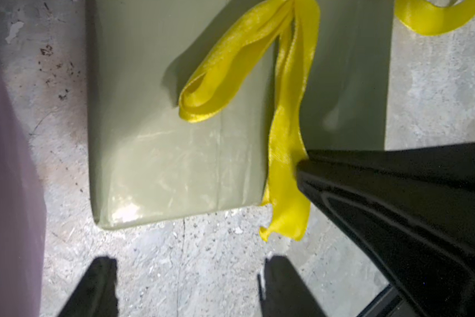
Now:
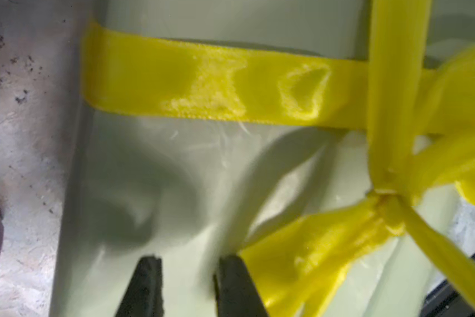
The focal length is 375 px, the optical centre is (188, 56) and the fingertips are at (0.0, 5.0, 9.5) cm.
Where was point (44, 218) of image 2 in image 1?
[76, 196]
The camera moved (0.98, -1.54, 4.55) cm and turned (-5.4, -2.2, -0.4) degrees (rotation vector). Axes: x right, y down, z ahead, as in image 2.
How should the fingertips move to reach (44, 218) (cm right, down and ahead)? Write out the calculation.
Match in image 1: (76, 196)
Lens distortion: small
Corrected for the turn = (76, 196) rotated by (5.4, 2.2, 0.4) degrees = (94, 155)
Disparity in y = 155 - 218 = -63 px
Pixels from centre = 155 - 56 = 99 px
Depth = (focal length · move down - pixels from centre · move ahead) / disparity = (375 · (-1.54) - 99 · 4.55) / (-63) = (-577.5 - 450.45) / (-63) = -1027.95 / (-63) = 16.3 cm
Right of the camera ≈ -6.3 cm
Down from the camera ≈ 6.6 cm
Offset = (right, down, depth) - fingertips = (-6.3, 6.6, 16.3) - (0.0, 5.0, 9.5) = (-6.3, 1.6, 6.8) cm
Between the fingers? no
